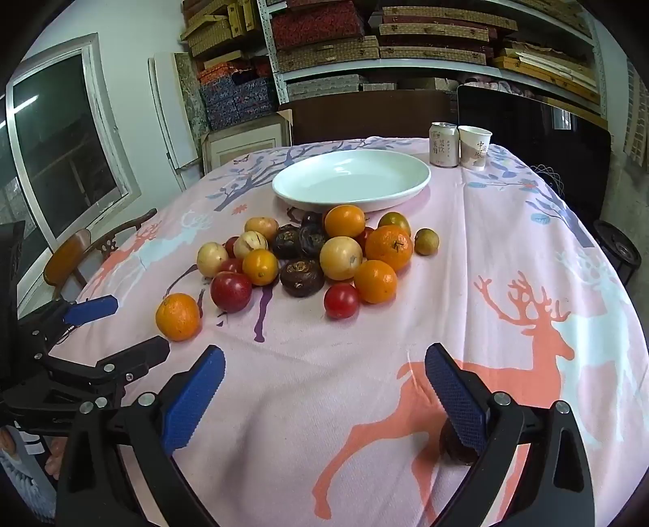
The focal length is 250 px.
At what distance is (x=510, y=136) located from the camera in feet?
2.568

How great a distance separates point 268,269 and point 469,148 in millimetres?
443

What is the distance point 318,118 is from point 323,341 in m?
1.279

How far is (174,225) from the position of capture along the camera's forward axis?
409 millimetres

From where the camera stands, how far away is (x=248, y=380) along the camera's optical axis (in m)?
0.175

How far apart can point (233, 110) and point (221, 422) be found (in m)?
1.704

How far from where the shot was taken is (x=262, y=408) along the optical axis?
15.4 cm

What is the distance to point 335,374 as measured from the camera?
6.64 inches

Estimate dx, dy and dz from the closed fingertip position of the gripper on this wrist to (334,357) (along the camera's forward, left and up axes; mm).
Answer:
(51, -5, -24)

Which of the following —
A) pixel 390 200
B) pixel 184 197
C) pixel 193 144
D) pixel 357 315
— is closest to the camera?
pixel 357 315

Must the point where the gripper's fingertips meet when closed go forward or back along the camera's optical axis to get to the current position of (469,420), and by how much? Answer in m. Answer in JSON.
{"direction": "back", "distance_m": 0.064}

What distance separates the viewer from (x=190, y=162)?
134.4 cm

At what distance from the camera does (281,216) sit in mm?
363

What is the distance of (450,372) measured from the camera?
0.278 feet

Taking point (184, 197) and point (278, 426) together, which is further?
point (184, 197)

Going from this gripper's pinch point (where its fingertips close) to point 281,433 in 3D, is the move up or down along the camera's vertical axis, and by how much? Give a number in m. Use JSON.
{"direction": "down", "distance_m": 0.066}

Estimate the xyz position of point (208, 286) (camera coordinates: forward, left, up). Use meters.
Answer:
(0.271, 0.138, -0.012)

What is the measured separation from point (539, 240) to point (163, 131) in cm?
172.1

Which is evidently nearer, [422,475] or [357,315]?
[422,475]

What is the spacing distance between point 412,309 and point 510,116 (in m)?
1.195

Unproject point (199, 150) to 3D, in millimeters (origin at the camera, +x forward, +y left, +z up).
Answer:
(1367, 849, 845)

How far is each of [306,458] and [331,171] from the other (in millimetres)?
458

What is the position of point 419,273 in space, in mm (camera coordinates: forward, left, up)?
(232, -91, 3)

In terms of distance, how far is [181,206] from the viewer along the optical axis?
1.567ft

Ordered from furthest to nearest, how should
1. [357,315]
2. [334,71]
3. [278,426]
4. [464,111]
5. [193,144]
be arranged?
[193,144] → [334,71] → [464,111] → [357,315] → [278,426]

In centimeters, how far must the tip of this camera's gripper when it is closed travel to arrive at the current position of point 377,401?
5.9

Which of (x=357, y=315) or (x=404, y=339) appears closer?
(x=404, y=339)
